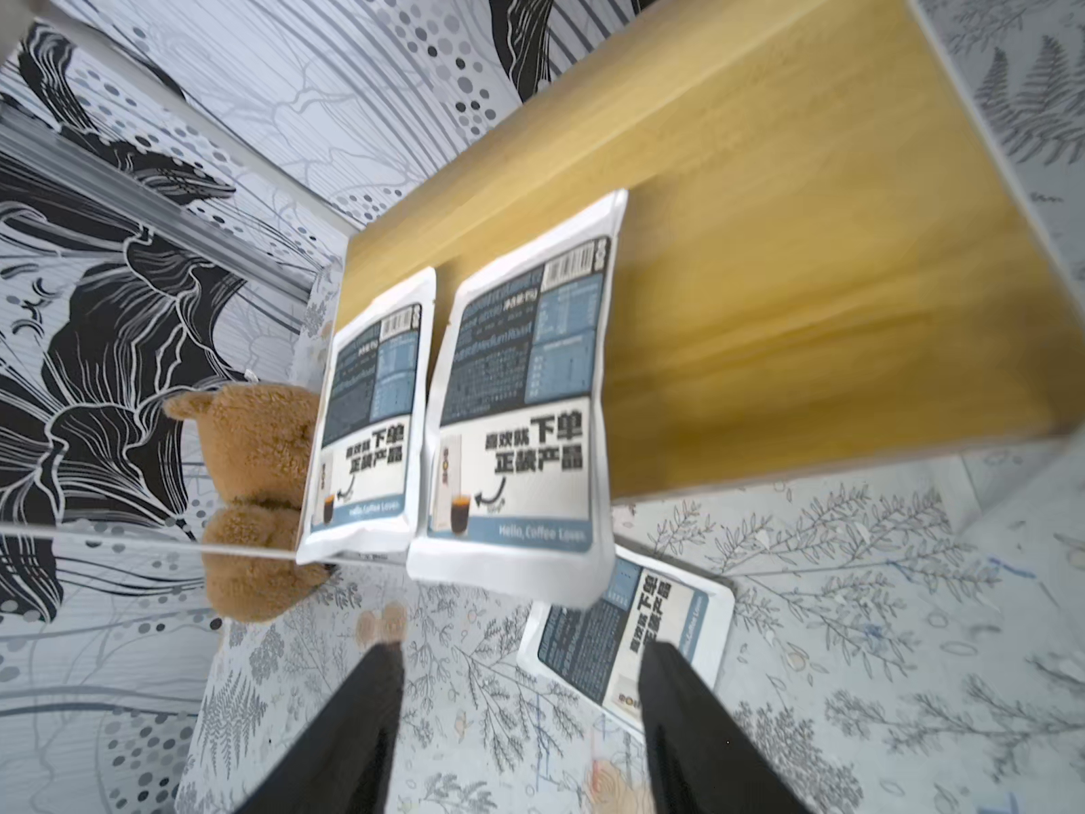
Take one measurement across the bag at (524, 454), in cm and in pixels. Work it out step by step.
Actual span ≈ 12.2 cm
Edges: (506, 593), (555, 228)
Span in the image = √((555 - 506)² + (593 - 228)²) = 368 px
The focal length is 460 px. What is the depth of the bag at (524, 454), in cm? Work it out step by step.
Distance from the camera = focal length · actual span / span in the image = 460 · 12.2 / 368 = 15.2 cm
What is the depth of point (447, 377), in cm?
19.3
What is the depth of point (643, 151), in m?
0.176
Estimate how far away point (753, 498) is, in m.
0.265
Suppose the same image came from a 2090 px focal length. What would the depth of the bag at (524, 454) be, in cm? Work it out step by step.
Distance from the camera = focal length · actual span / span in the image = 2090 · 12.2 / 368 = 69.3 cm
